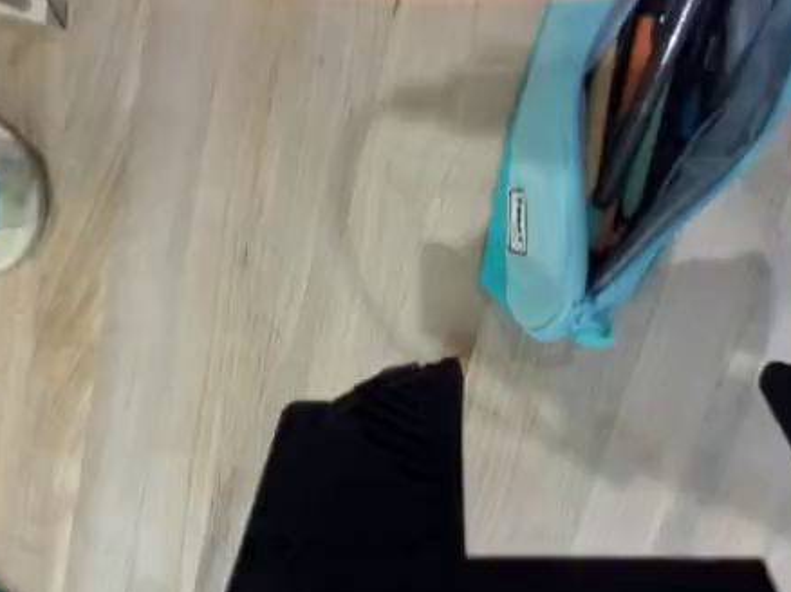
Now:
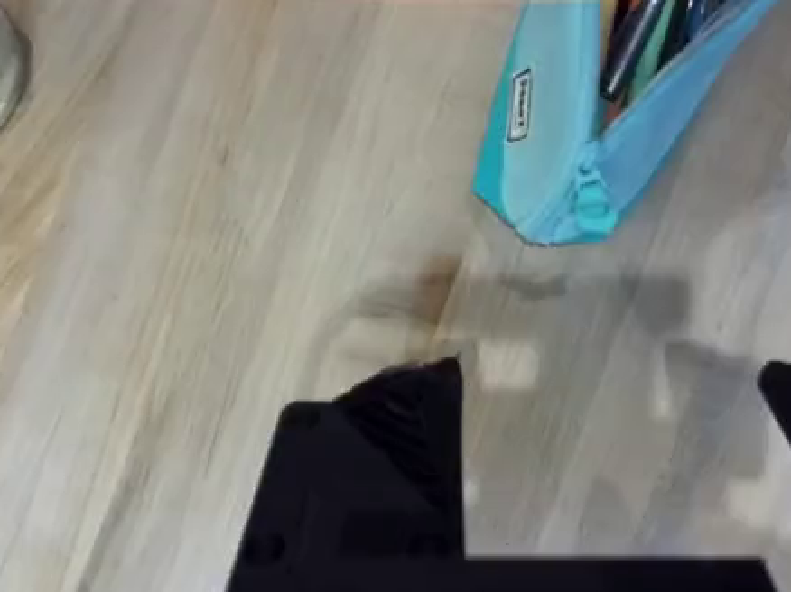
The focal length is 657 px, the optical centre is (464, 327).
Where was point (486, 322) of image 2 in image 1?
[504, 391]
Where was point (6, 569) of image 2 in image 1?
out of view
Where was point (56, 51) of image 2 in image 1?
[69, 164]
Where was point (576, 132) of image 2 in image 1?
[571, 287]
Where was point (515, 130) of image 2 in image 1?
[515, 244]
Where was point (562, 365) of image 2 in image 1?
[576, 425]
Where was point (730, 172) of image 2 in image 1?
[727, 240]
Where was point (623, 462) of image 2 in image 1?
[635, 503]
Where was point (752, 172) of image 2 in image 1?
[749, 239]
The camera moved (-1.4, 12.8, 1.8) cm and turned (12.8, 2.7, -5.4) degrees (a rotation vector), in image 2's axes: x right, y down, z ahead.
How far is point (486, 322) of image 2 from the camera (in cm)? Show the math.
Same point in image 1: (504, 391)
Lens distortion: small
With the camera's turn undone = (504, 391) rotated by (-12.8, -2.7, 5.4) degrees = (460, 547)
Disparity in y = 547 − 322 = 225 px
Pixels from centre = 547 − 327 = 220 px
Depth = (focal length × move down − pixels from centre × move ahead) / disparity = (657 × 12.8 − 220 × 1.8) / 225 = (8409.6 − 396) / 225 = 8013.6 / 225 = 35.6 cm
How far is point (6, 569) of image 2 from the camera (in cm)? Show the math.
Same point in image 1: out of view, so can't triangulate
Estimated depth ≈ 37.8 cm
